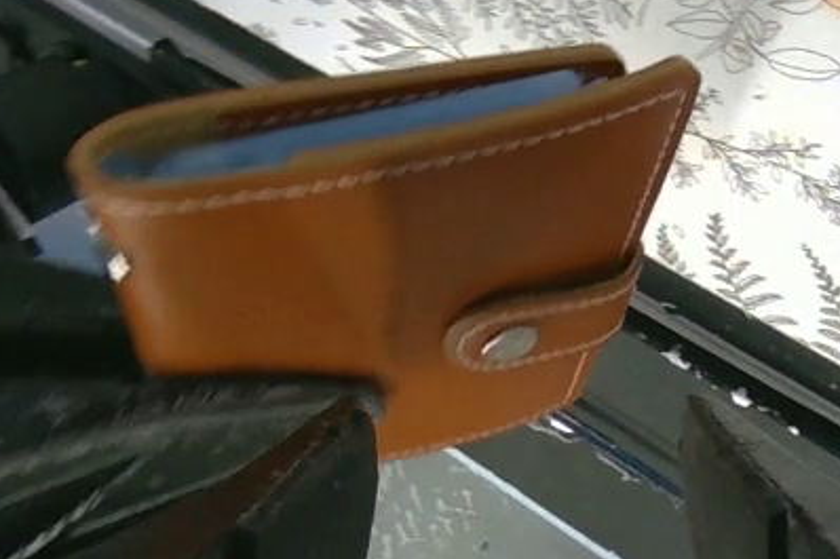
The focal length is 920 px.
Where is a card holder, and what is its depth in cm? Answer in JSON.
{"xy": [370, 226], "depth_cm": 11.9}
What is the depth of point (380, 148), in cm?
11.1
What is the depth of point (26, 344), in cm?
13.4
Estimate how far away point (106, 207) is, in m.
0.103
